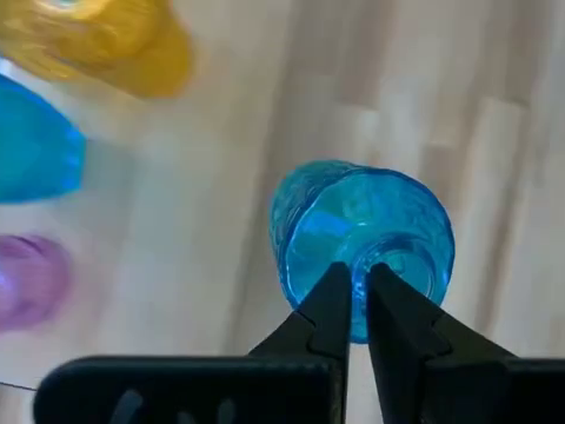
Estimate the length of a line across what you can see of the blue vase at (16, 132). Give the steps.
Real size ≈ 6.6 cm
Edge pixels: (16, 83), (16, 201)
Apparent size = 201 − 83 = 118 px
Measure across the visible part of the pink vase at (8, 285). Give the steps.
Real size ≈ 5.8 cm
Edge pixels: (8, 236), (8, 329)
Apparent size = 329 − 236 = 93 px
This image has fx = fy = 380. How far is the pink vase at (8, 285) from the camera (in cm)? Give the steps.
Distance = focal length × real size ÷ apparent size = 380 × 5.8 ÷ 93 = 23.7 cm
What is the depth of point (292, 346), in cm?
6.1
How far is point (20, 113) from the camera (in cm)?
19.3
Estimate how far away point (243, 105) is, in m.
0.27
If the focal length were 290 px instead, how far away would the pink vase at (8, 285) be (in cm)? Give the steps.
Distance = focal length × real size ÷ apparent size = 290 × 5.8 ÷ 93 = 18.1 cm
